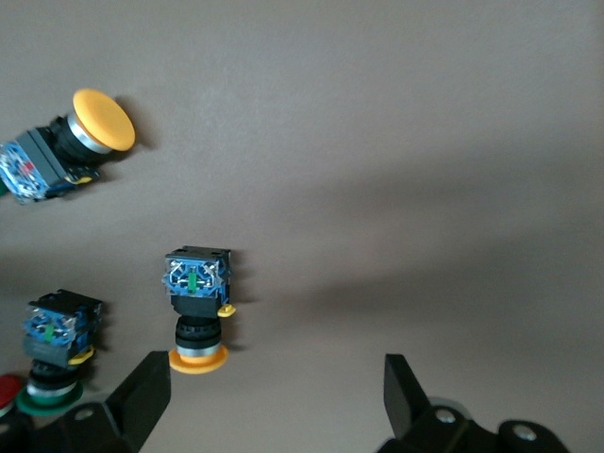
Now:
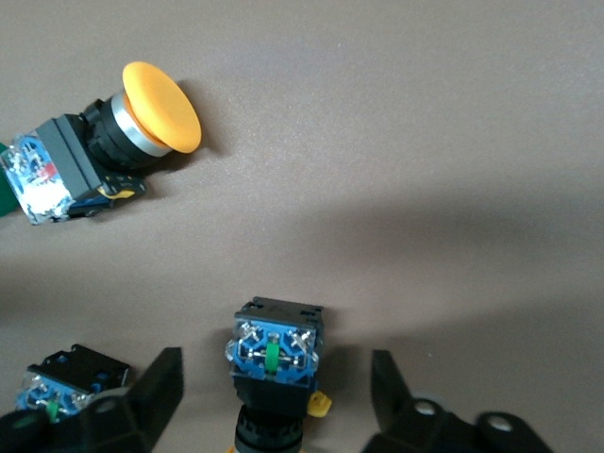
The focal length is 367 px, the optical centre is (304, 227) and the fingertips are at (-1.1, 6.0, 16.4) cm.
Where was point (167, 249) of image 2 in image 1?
[120, 217]
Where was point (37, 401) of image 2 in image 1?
[38, 326]
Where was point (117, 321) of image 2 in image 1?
[89, 270]
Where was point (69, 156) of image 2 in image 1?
[42, 156]
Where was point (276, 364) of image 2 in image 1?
[195, 285]
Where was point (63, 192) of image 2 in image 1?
[40, 181]
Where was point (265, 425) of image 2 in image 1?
[192, 325]
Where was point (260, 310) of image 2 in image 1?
[184, 252]
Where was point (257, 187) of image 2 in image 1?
[178, 170]
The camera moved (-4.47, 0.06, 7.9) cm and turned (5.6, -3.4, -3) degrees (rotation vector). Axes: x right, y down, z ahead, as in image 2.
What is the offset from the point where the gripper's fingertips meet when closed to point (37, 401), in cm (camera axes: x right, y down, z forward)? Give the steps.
Match in image 1: (38, 326)
Lens distortion: small
Corrected for the turn = (38, 326) rotated by (-5.6, 3.4, 3) degrees = (57, 347)
Shift in y = 347 − 401 = -54 px
Pixels from centre = 347 − 227 = 120 px
Depth = (focal length × move down − pixels from centre × move ahead) ÷ shift = (367 × 0.06 − 120 × 7.9) ÷ (-54) = (22.02 − 948) ÷ (-54) = -925.98 ÷ (-54) = 17.1 cm
Right of the camera ≈ -12.6 cm
Down from the camera ≈ 8.2 cm
Offset = (right, down, depth) − fingertips = (-12.6, 8.2, 17.1) − (-1.1, 6.0, 16.4) = (-11.5, 2.2, 0.7) cm
Would closing now pinch that exact spot? no
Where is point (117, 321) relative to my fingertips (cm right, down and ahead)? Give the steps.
Match in image 1: (89, 270)
Lens distortion: small
Corrected for the turn = (89, 270) rotated by (-5.6, 3.4, 3) degrees = (112, 294)
Shift in y = 294 − 321 = -27 px
Pixels from centre = 294 − 227 = 67 px
Depth = (focal length × move down − pixels from centre × move ahead) ÷ shift = (367 × 0.06 − 67 × 7.9) ÷ (-27) = (22.02 − 529.3) ÷ (-27) = -507.28 ÷ (-27) = 18.8 cm
Right of the camera = (x − centre x) × depth ÷ focal length = (117 − 304) × 18.8 ÷ 367 = -9.6 cm
Down from the camera = (y − centre y) × depth ÷ focal length = (321 − 227) × 18.8 ÷ 367 = 4.8 cm
Offset = (right, down, depth) − fingertips = (-9.6, 4.8, 18.8) − (-1.1, 6.0, 16.4) = (-8.5, -1.2, 2.4) cm
Would closing now pinch that exact spot? no
